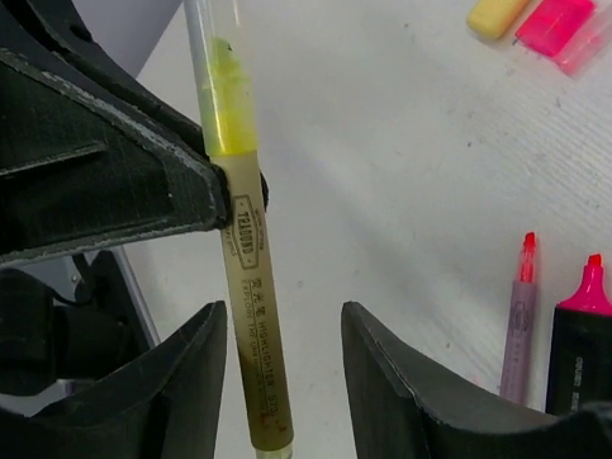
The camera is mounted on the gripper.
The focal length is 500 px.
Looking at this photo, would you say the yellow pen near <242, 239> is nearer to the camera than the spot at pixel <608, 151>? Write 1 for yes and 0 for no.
1

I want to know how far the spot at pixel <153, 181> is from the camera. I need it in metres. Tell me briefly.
Measured from the camera, the spot at pixel <153, 181> is 0.114m away.

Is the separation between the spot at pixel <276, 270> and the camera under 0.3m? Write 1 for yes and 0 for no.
0

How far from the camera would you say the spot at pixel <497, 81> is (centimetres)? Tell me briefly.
The range from the camera to the spot at pixel <497, 81> is 28.5cm.

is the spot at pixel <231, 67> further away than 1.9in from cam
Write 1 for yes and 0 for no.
1

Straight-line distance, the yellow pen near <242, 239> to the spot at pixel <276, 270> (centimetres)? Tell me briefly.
The distance from the yellow pen near <242, 239> to the spot at pixel <276, 270> is 25.3cm.

